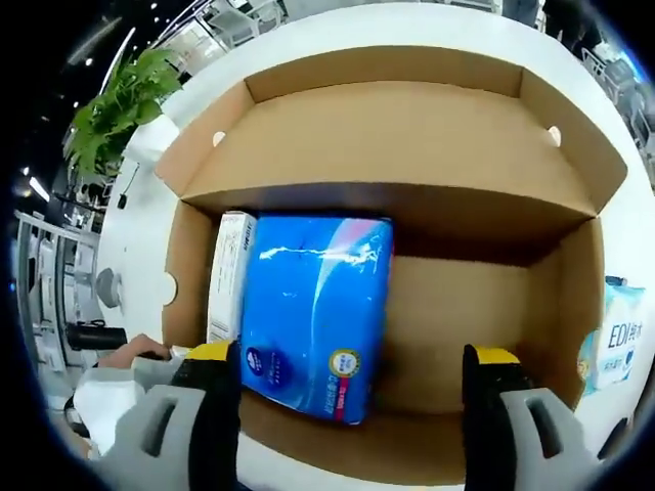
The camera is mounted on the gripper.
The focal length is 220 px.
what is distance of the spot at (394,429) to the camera 11.0 centimeters
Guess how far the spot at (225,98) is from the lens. 15.9 centimeters
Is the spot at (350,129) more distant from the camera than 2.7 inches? yes
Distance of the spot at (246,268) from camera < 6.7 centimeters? no
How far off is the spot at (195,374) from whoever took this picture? 6.4 centimeters
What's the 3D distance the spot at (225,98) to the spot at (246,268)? 17.9 centimeters
